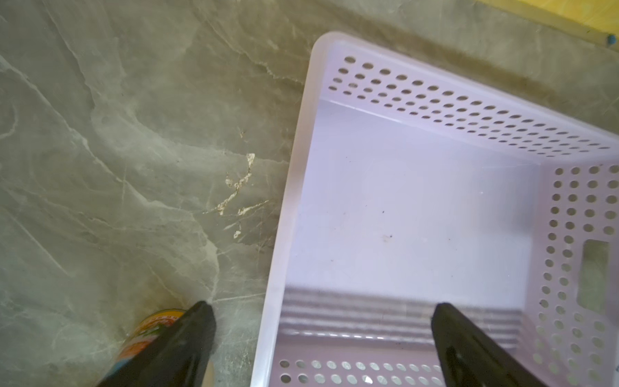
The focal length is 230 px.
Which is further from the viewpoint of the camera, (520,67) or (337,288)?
(520,67)

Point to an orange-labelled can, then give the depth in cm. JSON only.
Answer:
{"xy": [154, 327], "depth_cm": 19.2}

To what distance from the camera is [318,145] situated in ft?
0.770

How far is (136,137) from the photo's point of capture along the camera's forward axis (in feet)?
0.673

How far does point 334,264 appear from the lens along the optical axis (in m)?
0.239

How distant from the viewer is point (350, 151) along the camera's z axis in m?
0.240

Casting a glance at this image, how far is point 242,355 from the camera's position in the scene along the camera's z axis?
0.739ft

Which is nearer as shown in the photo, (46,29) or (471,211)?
(46,29)

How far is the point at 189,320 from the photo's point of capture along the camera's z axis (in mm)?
86

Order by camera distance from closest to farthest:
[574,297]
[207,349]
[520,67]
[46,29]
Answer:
[207,349]
[46,29]
[574,297]
[520,67]

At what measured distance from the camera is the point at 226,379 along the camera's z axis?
22.3 centimetres

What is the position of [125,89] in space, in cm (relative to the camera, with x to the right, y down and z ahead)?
(-15.8, -8.4, 20.3)

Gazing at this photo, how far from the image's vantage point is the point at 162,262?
8.31 inches

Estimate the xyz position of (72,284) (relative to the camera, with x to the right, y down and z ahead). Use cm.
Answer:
(-19.2, 6.9, 19.9)

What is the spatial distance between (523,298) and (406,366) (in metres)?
0.183

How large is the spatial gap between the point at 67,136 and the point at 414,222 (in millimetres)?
329

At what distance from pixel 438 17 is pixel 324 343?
14.32 inches

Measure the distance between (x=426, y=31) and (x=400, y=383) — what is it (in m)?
0.347
